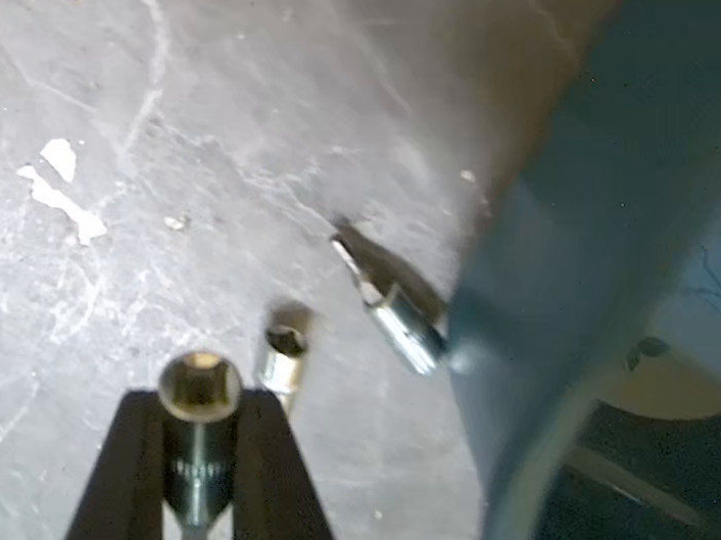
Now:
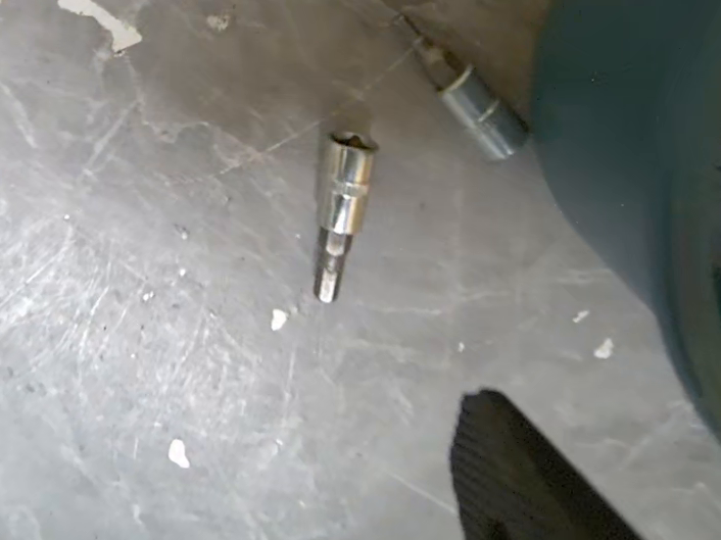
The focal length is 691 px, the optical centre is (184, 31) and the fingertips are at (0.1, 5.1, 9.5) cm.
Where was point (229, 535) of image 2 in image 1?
out of view
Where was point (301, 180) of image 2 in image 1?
[242, 361]
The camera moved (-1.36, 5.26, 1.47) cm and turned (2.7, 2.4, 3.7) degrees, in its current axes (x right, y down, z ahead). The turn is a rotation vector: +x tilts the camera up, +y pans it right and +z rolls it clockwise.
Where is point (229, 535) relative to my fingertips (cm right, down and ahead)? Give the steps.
Same point in image 1: out of view, so can't triangulate
Depth by eye ≈ 16.4 cm
Right of the camera ≈ 1.0 cm
Down from the camera ≈ 11.2 cm
From the fingertips = (right, down, depth) − fingertips = (1.0, 11.2, 16.4) − (0.1, 5.1, 9.5) = (0.9, 6.1, 6.9) cm
Would closing now pinch that exact spot? no
